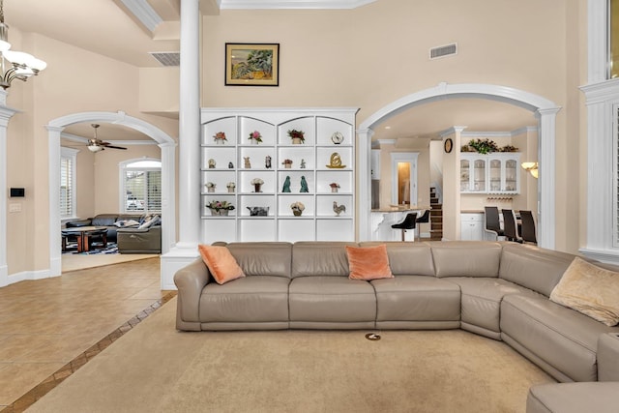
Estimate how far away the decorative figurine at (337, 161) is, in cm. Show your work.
Edge pixels: (326, 165), (345, 165)
True span ≈ 30.0 cm
Span in the image = 345 − 326 = 19 px
Focal length ≈ 340 px
Distance = focal length × true span ÷ span in the image = 340 × 30.0 ÷ 19 = 536.8 cm
